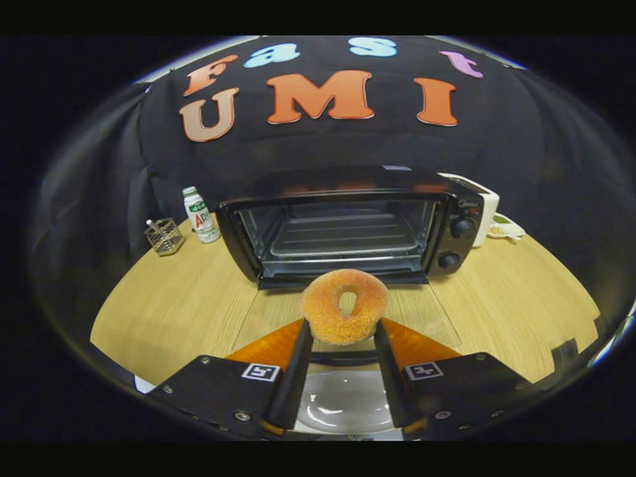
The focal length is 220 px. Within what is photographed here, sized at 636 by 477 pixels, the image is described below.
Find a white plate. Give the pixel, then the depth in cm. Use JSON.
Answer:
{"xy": [344, 401], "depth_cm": 19.2}

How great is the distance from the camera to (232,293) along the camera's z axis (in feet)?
1.31

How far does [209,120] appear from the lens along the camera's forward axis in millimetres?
711

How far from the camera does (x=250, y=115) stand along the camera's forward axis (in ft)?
2.29

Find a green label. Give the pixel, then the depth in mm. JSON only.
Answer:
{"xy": [201, 215], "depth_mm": 560}

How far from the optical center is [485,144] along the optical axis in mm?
619

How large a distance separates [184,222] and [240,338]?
2.411 ft

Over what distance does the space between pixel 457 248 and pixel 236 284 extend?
424 mm

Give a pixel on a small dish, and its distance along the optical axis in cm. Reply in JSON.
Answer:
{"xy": [505, 228], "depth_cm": 49.2}

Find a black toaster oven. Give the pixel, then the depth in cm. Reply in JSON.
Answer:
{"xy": [464, 212], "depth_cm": 26.0}

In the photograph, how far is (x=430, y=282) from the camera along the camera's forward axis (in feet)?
1.18

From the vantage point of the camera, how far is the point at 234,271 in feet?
1.52

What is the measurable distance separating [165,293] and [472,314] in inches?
25.38

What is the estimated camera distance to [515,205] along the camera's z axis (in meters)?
0.74

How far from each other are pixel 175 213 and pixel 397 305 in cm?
121.1

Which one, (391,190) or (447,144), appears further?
(447,144)

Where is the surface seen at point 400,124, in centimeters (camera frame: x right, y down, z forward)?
(29.2, -49.6, 66.4)

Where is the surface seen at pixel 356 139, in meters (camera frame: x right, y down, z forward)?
(0.133, -0.433, 0.732)

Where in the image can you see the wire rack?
(341, 235)

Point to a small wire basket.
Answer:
(164,236)

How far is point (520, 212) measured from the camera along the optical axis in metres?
0.75

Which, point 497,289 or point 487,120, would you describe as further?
point 487,120

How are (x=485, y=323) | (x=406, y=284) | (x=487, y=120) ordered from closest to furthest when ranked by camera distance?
1. (x=485, y=323)
2. (x=406, y=284)
3. (x=487, y=120)
